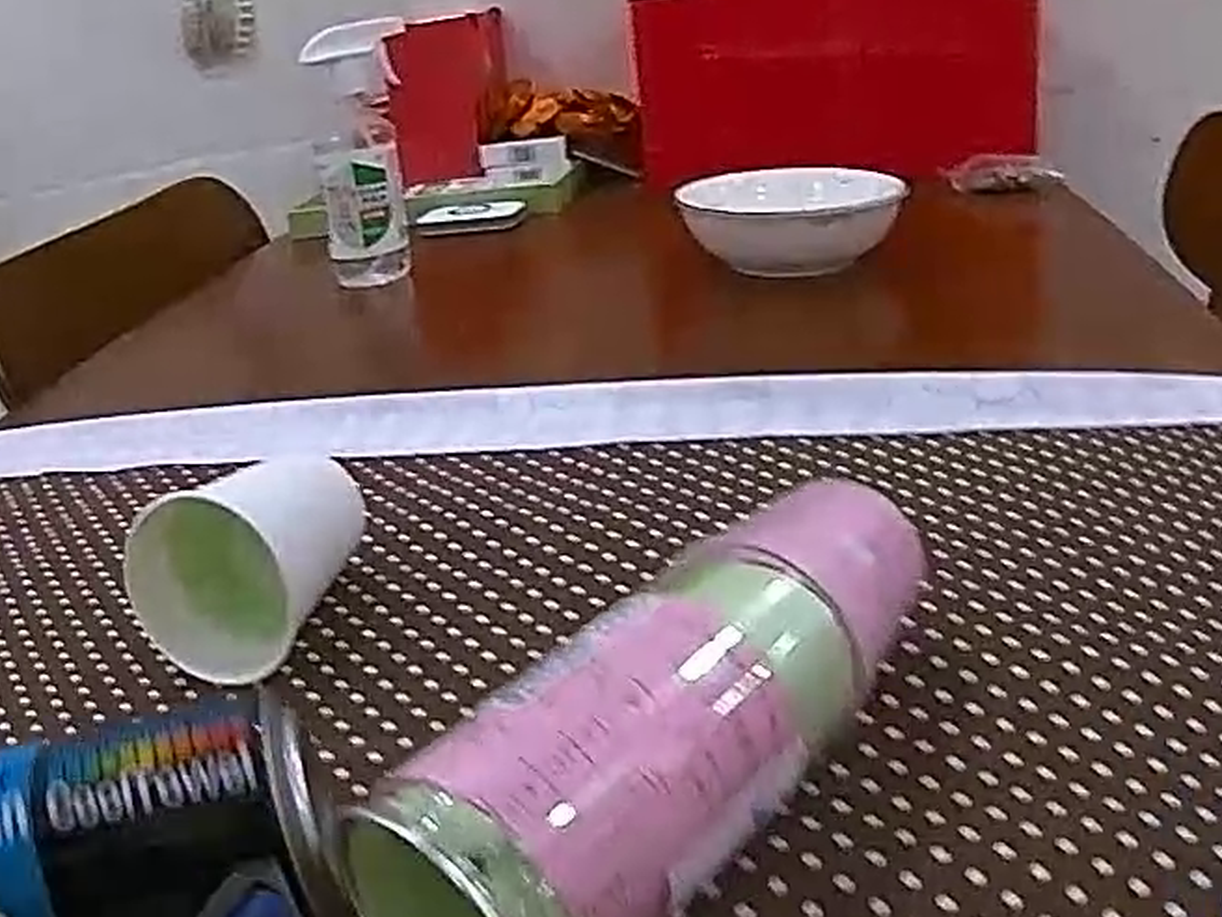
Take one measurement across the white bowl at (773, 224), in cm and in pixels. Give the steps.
Real span ≈ 14.7 cm
Edges: (686, 222), (893, 222)
Span in pixels = 893 - 686 = 207 px
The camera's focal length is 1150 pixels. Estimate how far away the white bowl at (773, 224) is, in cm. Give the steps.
Distance from the camera = focal length * real span / span in pixels = 1150 * 14.7 / 207 = 81.7 cm
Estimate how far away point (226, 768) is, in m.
0.25
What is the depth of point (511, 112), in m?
1.20
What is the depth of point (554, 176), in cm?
114.0
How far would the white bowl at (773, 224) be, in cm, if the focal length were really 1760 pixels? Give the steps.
Distance from the camera = focal length * real span / span in pixels = 1760 * 14.7 / 207 = 125.0 cm
